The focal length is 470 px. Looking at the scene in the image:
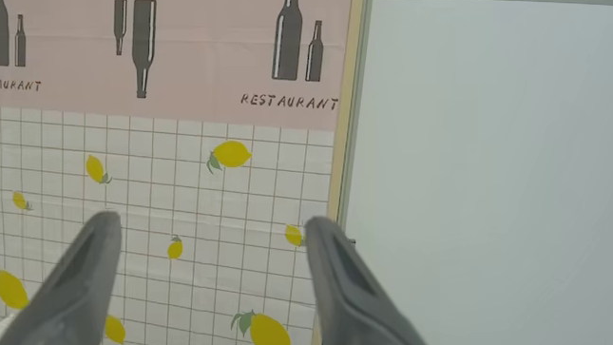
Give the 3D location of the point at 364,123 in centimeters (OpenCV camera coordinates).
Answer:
(11.8, -10.5, 105.9)

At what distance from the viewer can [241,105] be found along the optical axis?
874 mm

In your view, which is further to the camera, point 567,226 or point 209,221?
point 567,226

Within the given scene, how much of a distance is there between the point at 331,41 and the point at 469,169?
42.0 centimetres

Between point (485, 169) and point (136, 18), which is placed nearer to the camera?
point (136, 18)

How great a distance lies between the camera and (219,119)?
34.57 inches

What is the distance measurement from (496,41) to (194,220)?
69.4 cm

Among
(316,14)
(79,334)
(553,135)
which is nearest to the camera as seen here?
(79,334)

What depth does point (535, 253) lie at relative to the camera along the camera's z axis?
1089mm

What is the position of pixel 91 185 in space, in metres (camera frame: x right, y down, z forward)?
(-0.433, 0.026, 0.898)

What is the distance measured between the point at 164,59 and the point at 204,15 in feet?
0.36

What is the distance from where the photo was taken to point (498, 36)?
103.9 centimetres

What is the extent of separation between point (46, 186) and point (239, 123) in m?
0.43

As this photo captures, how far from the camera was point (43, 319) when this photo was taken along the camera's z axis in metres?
0.07

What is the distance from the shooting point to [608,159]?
1.07 metres

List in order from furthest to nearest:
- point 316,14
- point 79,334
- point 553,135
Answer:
point 553,135 > point 316,14 > point 79,334

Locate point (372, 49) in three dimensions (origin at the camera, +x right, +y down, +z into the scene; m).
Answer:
(0.131, -0.255, 1.039)

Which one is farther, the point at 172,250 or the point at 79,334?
the point at 172,250

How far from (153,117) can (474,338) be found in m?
0.83

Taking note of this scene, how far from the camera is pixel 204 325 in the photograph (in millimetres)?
926

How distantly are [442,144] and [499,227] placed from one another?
20.8 centimetres

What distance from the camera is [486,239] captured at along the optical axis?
3.567 ft

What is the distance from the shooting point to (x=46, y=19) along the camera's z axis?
0.85m
